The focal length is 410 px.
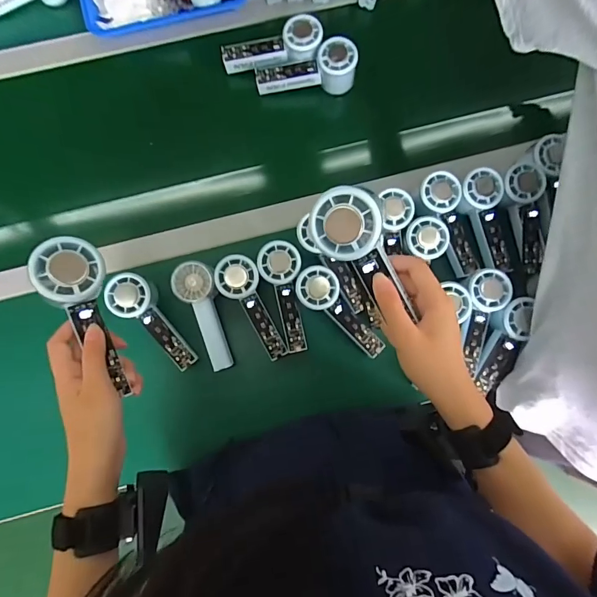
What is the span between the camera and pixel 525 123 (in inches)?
30.45

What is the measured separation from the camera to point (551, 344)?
483mm

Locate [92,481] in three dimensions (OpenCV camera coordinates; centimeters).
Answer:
(-16.5, 14.7, 32.7)

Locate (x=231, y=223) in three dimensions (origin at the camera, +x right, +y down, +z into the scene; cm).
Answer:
(-10.2, -11.3, 61.4)

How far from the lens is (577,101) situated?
41.2cm

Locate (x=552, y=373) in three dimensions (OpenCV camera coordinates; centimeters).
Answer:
(30.1, 8.9, 48.3)

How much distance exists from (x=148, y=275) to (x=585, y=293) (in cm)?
53.8

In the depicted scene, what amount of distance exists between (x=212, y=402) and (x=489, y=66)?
0.750 meters

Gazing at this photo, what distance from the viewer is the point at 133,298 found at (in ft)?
1.753

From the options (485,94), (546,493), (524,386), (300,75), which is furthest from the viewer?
(485,94)

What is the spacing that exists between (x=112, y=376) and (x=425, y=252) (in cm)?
40.9

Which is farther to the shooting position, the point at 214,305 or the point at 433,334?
the point at 214,305

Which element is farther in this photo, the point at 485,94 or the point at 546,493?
the point at 485,94

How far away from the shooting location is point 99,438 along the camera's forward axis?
33.7 cm

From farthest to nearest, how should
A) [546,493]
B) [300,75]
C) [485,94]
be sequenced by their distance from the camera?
[485,94] → [300,75] → [546,493]

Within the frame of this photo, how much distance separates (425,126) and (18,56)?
2.417ft

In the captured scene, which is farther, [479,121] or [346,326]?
[479,121]

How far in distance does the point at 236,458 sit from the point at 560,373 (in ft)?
1.286

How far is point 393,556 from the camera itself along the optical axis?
219 millimetres

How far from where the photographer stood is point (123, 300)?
0.530 meters

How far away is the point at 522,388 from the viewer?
0.528m

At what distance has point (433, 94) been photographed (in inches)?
30.96

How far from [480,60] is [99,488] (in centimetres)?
85.4
